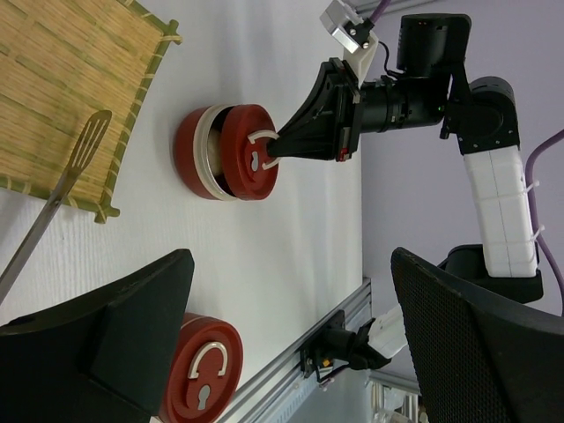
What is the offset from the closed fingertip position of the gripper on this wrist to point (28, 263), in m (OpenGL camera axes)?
(-0.213, -0.023, -0.130)

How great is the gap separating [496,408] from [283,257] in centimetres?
53.8

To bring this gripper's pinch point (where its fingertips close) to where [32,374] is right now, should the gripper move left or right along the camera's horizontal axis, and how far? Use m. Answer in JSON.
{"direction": "left", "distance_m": 0.046}

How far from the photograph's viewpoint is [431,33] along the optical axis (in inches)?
13.64

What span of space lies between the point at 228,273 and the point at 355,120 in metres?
0.270

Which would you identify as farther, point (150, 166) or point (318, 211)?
point (318, 211)

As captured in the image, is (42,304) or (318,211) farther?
(318,211)

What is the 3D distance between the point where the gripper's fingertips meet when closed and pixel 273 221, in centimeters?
42.9

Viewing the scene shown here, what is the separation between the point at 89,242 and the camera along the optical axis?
0.320 meters

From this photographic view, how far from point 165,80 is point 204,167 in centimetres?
11.0

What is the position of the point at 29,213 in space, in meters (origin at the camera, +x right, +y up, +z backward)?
(-0.210, -0.001, -0.278)

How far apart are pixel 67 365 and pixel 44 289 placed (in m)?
0.276

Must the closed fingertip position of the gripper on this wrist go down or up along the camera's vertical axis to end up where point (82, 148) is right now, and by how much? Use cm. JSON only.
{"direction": "up", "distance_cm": 7.3}

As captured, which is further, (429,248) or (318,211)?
(429,248)

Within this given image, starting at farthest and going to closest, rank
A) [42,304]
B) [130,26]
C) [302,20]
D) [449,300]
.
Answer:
[302,20], [130,26], [42,304], [449,300]

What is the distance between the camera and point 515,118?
0.358 m

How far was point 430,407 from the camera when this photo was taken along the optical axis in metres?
0.107

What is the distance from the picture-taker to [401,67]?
38.1 cm

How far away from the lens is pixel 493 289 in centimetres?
44.0

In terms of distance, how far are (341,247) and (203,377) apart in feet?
1.711

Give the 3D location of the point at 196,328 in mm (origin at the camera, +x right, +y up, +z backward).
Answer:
(-95, -124, -365)

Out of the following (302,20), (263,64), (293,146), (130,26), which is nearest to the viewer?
(130,26)

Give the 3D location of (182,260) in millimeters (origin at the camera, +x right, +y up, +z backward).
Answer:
(-41, -19, -137)

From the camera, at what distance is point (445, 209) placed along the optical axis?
2.867ft

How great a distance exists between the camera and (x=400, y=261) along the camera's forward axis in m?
0.137

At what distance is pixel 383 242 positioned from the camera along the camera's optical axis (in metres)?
0.972

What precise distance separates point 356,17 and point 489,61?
621mm
